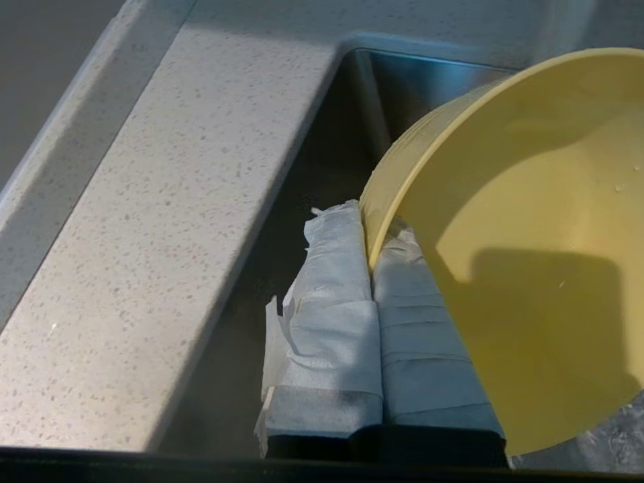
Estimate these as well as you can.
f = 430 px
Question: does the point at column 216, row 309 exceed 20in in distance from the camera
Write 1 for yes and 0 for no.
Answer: 0

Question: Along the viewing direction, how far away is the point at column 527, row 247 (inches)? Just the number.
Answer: 6.8

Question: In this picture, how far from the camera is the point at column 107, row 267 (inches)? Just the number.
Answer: 12.6

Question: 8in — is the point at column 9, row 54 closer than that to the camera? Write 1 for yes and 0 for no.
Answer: 0

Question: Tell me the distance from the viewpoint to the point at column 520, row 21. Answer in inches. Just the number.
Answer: 11.8

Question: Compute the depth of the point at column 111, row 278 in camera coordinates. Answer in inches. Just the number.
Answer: 12.4

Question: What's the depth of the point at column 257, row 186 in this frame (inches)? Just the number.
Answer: 12.1

